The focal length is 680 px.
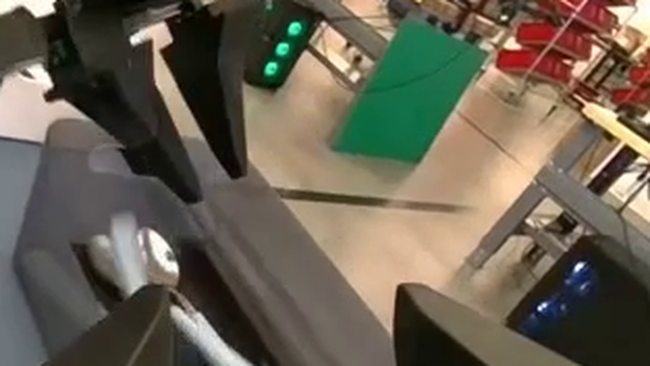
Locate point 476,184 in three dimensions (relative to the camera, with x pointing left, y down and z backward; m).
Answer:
(-0.882, 0.011, -4.238)

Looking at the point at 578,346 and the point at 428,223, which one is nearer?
the point at 578,346

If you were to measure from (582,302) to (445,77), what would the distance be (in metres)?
1.34

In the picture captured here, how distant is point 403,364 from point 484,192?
13.794ft

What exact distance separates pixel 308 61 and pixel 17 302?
148.46 inches

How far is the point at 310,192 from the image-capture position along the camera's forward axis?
288.4cm

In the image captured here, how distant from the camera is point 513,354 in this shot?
81 millimetres

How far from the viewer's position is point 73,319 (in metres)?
0.29

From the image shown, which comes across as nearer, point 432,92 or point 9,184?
point 9,184

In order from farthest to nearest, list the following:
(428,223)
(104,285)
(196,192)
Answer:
(428,223) → (104,285) → (196,192)

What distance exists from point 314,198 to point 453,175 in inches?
59.68

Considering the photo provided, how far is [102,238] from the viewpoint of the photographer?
38.6 cm

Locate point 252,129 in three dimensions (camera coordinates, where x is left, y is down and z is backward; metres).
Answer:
(0.339, -0.241, -3.081)

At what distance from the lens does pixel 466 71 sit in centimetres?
368.5

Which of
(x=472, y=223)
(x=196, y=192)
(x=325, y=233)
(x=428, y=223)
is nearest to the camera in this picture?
(x=196, y=192)

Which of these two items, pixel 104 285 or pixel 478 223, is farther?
pixel 478 223

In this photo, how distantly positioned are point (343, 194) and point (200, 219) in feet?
8.63

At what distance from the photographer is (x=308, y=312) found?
15.00 inches

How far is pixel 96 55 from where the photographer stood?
25.0 cm

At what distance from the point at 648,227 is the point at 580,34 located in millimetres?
2059

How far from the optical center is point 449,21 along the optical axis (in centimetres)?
349.3

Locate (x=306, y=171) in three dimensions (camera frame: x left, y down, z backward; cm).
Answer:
(9.3, -4.9, -301.8)

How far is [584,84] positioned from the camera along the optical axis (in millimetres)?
4841
